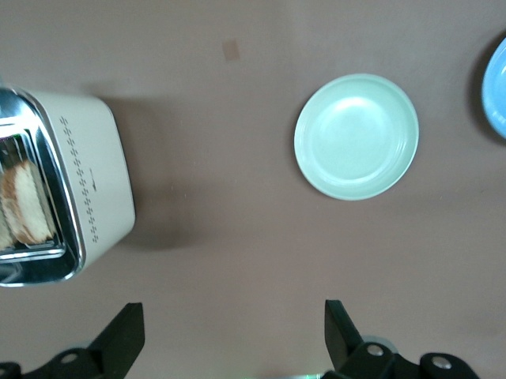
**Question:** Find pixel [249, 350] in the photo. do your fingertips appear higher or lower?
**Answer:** Higher

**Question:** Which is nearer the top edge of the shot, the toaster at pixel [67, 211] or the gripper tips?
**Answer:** The toaster at pixel [67, 211]

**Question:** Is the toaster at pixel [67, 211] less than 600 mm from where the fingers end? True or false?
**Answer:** True

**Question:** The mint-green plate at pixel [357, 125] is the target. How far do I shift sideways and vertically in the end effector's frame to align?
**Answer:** Right: 178 mm / up: 142 mm

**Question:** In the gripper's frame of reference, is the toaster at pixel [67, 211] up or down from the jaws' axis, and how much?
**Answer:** Up: 21 mm

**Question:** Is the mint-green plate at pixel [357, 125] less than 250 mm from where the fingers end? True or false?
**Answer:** False

